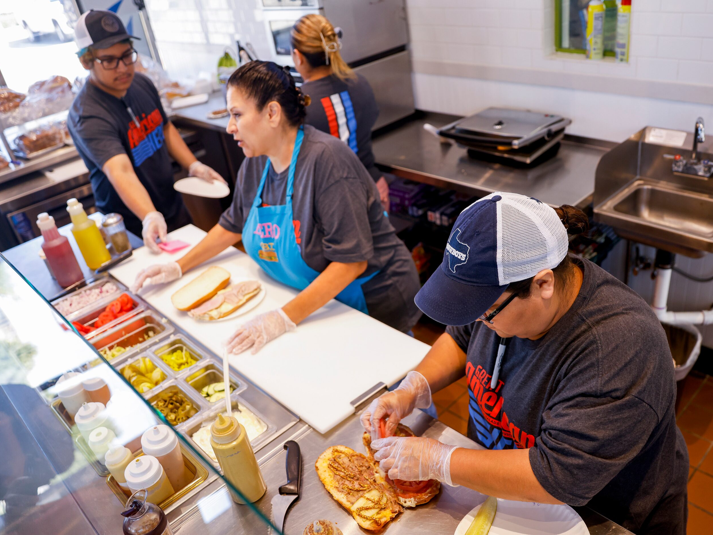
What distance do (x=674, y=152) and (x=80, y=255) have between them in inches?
124

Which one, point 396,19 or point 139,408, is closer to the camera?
point 139,408

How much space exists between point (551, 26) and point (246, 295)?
255 cm

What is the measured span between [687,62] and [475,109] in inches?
56.0

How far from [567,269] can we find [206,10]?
4.90 m

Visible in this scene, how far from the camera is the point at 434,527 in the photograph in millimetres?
1354

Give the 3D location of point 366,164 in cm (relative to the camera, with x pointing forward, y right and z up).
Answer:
(349, 6, 63)

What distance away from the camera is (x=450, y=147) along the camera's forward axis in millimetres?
3887

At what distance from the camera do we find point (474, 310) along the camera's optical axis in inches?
47.3

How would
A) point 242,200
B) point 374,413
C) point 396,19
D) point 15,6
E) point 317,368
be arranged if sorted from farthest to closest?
point 15,6 > point 396,19 > point 242,200 > point 317,368 > point 374,413

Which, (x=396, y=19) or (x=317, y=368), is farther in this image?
(x=396, y=19)

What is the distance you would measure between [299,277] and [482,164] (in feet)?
5.71

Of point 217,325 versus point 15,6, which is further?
point 15,6

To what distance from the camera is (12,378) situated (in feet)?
4.91

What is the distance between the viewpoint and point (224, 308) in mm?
2262

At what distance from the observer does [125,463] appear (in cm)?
132

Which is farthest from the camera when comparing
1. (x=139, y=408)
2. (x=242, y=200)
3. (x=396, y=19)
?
(x=396, y=19)

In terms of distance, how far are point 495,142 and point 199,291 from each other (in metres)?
1.96

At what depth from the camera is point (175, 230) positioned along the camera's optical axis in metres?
3.70

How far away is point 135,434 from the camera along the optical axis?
1.32 metres

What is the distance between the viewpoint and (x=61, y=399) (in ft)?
4.67

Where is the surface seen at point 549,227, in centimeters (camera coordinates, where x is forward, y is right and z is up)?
(119, 41, 8)

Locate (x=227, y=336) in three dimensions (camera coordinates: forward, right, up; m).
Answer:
(2.14, -0.49, -0.26)
